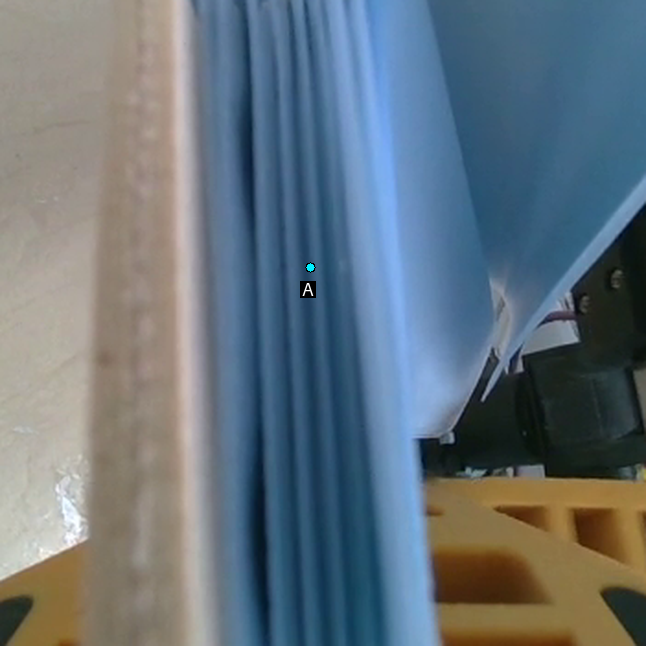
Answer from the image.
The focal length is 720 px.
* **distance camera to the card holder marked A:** 0.056 m
